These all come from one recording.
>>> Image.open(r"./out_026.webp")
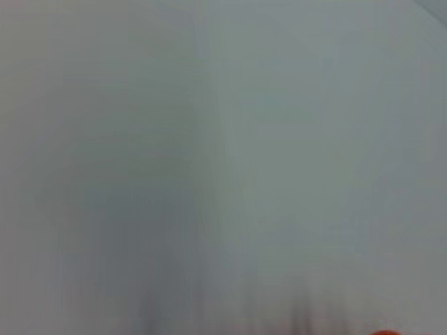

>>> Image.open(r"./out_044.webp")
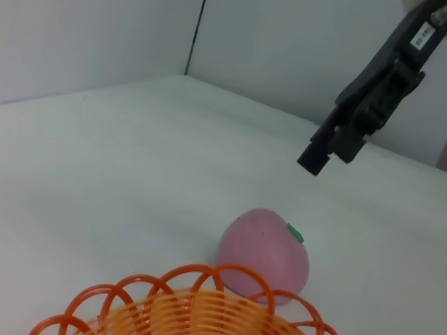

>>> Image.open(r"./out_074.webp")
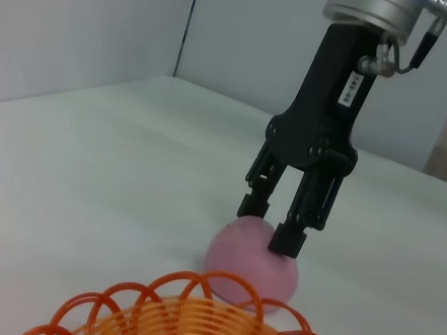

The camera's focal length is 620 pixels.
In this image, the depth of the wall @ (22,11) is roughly 23.1 inches.
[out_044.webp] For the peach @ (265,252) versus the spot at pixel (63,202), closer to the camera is the peach @ (265,252).
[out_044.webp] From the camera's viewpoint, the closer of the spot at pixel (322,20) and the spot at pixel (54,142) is the spot at pixel (54,142).
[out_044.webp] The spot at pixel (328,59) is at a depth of 33.8 inches.
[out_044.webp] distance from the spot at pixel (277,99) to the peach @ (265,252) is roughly 21.3 inches
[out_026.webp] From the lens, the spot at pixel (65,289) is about 7.1 inches away.
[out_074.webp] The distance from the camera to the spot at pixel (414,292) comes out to 19.3 inches.
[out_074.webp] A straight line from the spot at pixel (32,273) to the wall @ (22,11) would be 12.6 inches long.
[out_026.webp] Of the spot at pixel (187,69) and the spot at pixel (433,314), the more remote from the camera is the spot at pixel (433,314).
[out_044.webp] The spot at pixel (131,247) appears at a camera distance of 16.5 inches.
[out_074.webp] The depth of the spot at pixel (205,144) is 26.6 inches.
